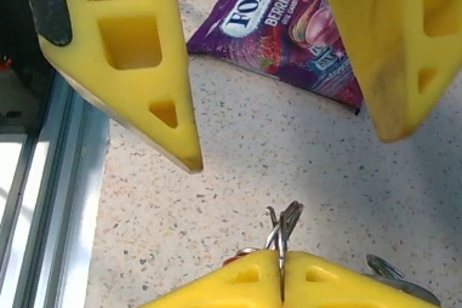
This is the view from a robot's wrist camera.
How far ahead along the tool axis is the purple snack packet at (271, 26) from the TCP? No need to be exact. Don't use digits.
thirteen inches

